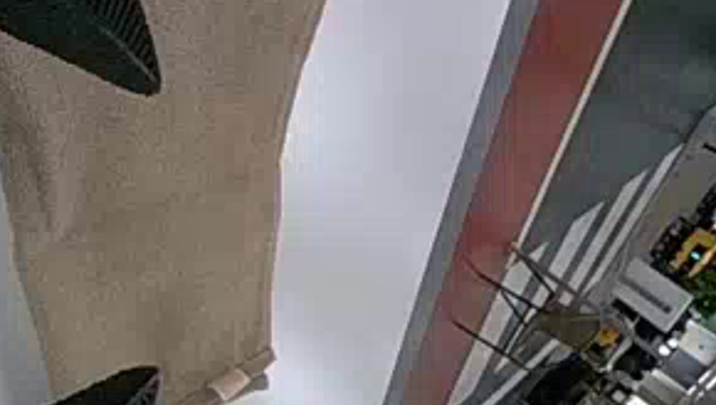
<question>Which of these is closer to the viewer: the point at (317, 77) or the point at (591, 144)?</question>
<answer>The point at (317, 77).</answer>
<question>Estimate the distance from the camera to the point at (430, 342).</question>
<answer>3.64 metres.</answer>
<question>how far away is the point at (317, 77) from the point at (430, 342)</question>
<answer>3.46 metres.</answer>
